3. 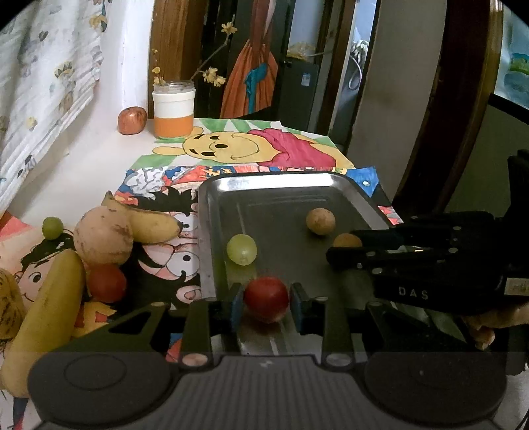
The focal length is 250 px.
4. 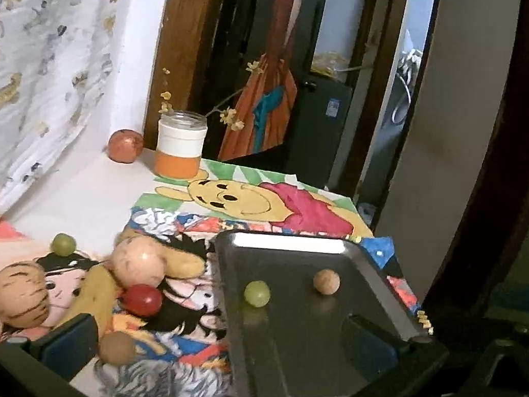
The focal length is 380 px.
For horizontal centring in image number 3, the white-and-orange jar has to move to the right.
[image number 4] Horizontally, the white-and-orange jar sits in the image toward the left.
